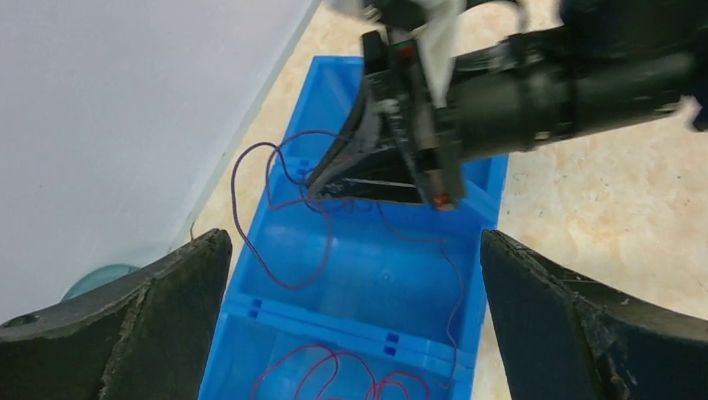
Q: which is nearer, the surface at 565,157 or the surface at 179,340
a: the surface at 565,157
b: the surface at 179,340
A: b
Q: Note to self: check how much farther the surface at 177,207 is from the camera than the surface at 76,240.
a: 46.0 centimeters
b: 89.8 centimeters
c: 12.1 centimeters
d: 23.5 centimeters
A: c
Q: quick q: the surface at 471,259 under 31 centimeters from the cam?
a: Yes
b: No
A: b
Q: Is the distance from the camera to the surface at 108,33 smaller than the distance from the camera to the surface at 401,27?
a: Yes
b: No
A: b
